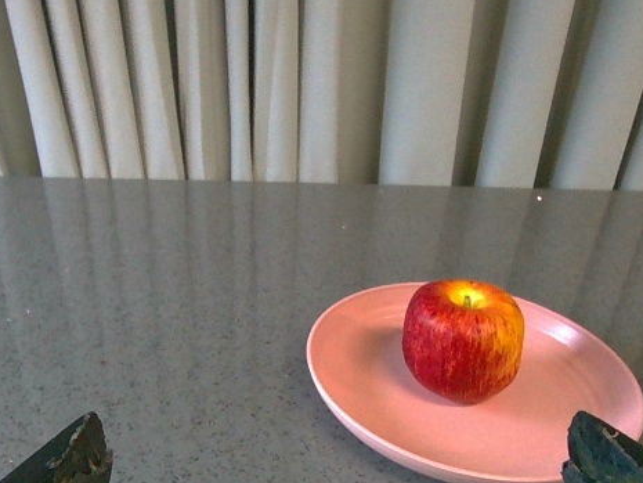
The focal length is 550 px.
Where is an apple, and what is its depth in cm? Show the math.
Location: (463, 324)
Edges: (455, 400), (469, 280)
Apparent size = √((469 - 455)² + (400 - 280)²) = 121 px
Real size ≈ 7.3 cm
Depth = focal length · real size / apparent size = 550 · 7.3 / 121 = 33.2 cm
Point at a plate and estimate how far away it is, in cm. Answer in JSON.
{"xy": [504, 442], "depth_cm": 31.0}
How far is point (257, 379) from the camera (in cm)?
36.2
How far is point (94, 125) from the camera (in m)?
0.707
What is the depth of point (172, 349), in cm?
39.2
